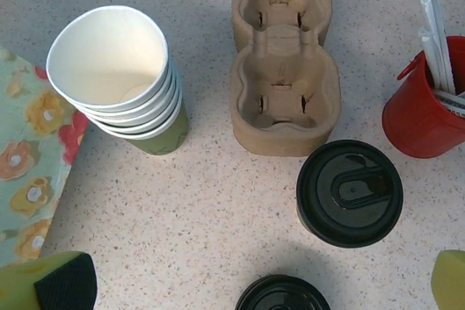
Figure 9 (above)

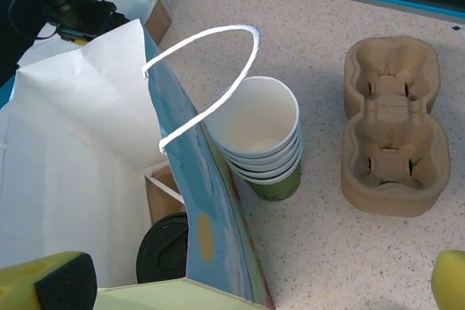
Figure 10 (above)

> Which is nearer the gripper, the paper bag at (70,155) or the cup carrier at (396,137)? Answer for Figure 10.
the paper bag
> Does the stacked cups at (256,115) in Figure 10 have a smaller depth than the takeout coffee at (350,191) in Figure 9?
no
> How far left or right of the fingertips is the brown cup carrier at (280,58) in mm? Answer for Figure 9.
right: 21 millimetres
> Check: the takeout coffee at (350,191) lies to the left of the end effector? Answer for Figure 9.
no
